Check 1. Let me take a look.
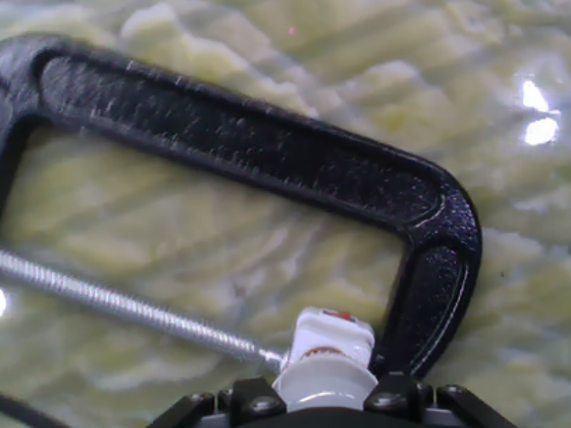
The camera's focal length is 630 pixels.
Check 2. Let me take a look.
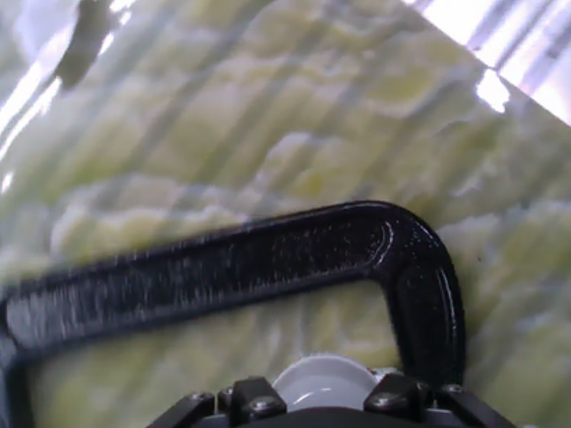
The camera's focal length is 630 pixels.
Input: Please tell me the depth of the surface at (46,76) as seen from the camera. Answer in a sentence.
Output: The z-distance from the camera to the surface at (46,76) is 0.397 meters.
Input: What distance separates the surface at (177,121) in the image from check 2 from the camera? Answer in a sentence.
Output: From the lens, the surface at (177,121) in the image from check 2 is about 0.386 meters away.
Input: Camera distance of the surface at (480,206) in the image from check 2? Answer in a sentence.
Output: From the lens, the surface at (480,206) in the image from check 2 is about 0.359 meters away.
